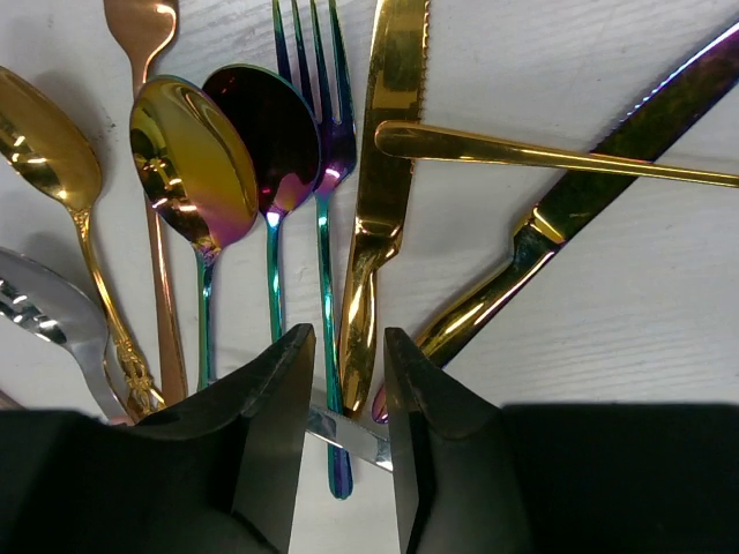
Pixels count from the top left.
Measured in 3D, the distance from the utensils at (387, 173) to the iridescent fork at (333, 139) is 2.2cm.
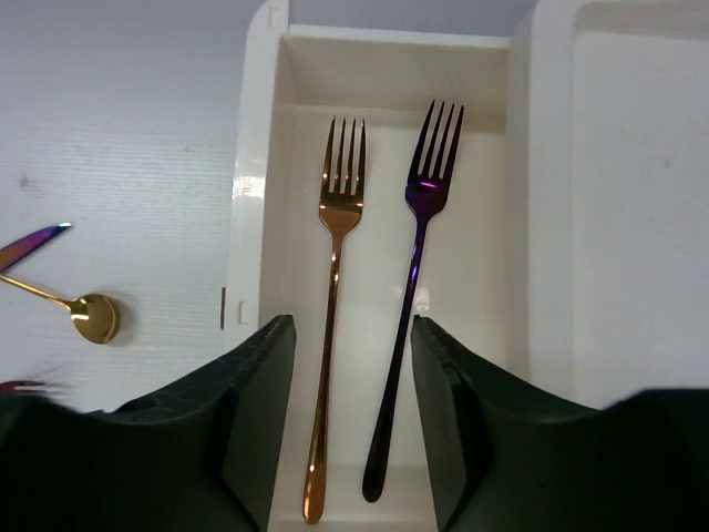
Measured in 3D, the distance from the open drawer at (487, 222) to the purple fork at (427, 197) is 3.6cm.
